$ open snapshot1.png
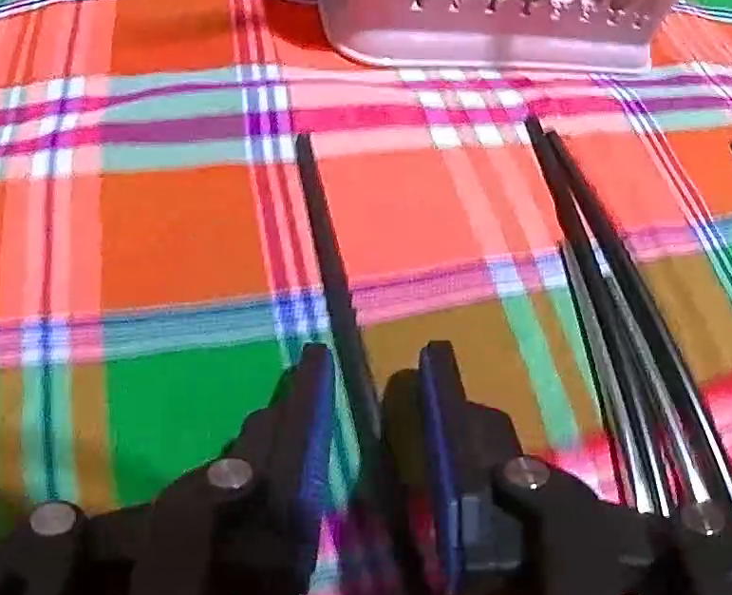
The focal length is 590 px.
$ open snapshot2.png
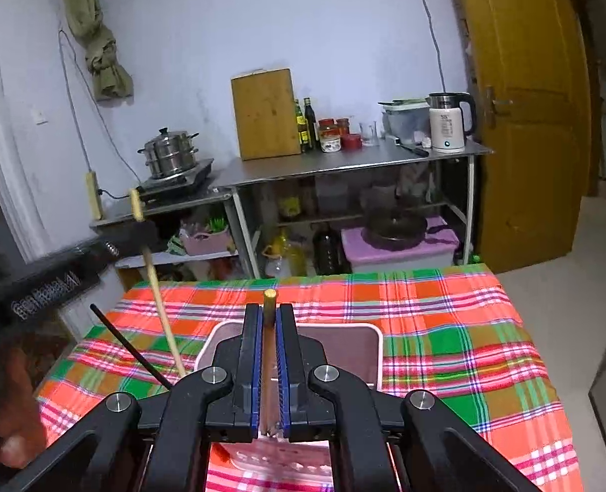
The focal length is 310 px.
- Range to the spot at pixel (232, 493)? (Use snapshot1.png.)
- The camera is 8.0 centimeters from the spot at pixel (232, 493).
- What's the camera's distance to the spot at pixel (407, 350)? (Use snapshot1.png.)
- Roughly 14.1 centimeters from the viewpoint.
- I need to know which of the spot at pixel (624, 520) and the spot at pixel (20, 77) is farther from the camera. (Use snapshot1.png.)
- Looks like the spot at pixel (20, 77).
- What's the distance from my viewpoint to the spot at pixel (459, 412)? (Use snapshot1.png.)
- Around 9.9 centimeters.
